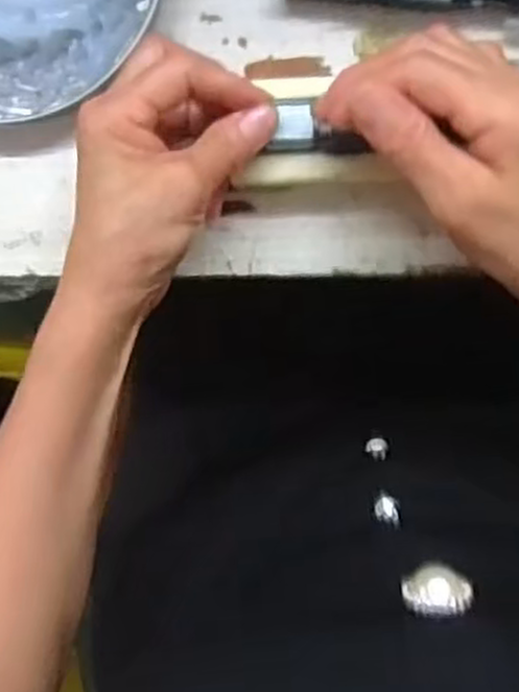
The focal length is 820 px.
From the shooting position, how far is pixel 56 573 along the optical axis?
33.2 centimetres

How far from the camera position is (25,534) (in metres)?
0.323

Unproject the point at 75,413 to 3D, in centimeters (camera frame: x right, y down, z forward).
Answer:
(-7.1, 2.6, 32.0)

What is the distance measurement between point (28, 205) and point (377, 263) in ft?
0.530

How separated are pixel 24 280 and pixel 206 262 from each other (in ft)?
0.287

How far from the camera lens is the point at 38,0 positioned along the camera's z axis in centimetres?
35.4

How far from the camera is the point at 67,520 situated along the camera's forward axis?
1.086ft

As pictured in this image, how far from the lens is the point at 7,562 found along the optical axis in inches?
12.64

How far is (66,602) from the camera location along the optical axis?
0.336 meters

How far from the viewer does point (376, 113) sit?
0.937 feet

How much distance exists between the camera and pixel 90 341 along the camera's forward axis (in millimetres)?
310

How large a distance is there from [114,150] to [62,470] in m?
0.126

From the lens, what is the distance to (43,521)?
0.326 meters

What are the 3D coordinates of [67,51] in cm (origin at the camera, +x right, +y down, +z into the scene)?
(-8.9, -13.7, 36.8)

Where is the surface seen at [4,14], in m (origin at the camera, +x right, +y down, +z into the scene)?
(-0.116, -0.151, 0.358)
